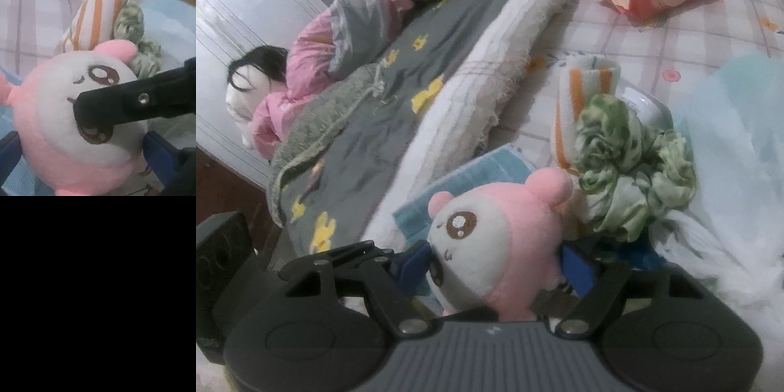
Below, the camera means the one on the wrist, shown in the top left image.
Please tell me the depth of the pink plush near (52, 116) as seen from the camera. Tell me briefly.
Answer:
The range from the camera to the pink plush near (52, 116) is 122 millimeters.
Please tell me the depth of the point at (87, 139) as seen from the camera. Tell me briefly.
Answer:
The range from the camera to the point at (87, 139) is 121 millimeters.
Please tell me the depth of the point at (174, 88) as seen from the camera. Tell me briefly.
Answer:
The range from the camera to the point at (174, 88) is 89 millimeters.
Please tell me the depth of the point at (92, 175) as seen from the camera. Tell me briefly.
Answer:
The range from the camera to the point at (92, 175) is 124 millimeters.
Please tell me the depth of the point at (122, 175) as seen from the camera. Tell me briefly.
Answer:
The range from the camera to the point at (122, 175) is 129 millimeters.
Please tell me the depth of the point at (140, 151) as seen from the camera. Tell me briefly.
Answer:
The range from the camera to the point at (140, 151) is 133 millimeters.
